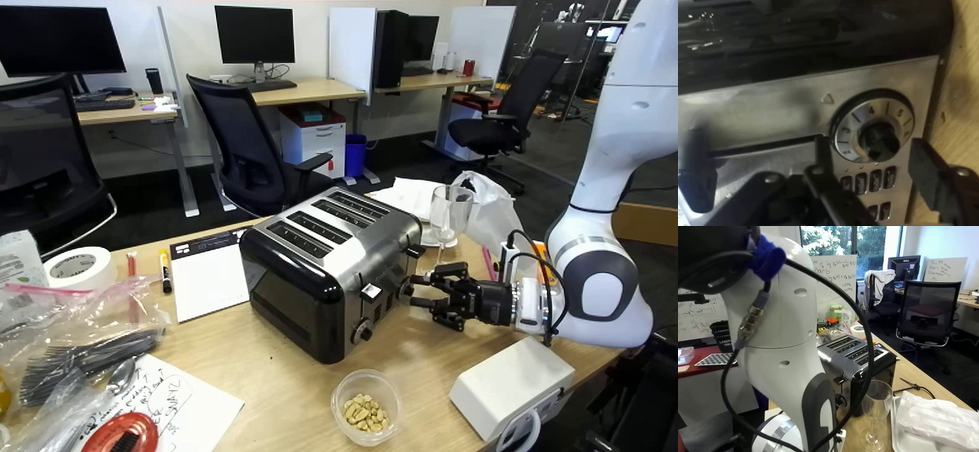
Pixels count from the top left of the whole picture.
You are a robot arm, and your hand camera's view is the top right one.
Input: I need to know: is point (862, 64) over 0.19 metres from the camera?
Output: nope
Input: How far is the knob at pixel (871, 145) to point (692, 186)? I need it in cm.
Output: 9.1 centimetres
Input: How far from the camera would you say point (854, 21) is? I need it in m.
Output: 0.145 metres
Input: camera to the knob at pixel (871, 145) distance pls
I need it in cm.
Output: 16.2 centimetres
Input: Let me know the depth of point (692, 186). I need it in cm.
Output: 14.2 centimetres
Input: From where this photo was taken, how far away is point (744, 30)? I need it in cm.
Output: 13.8 centimetres
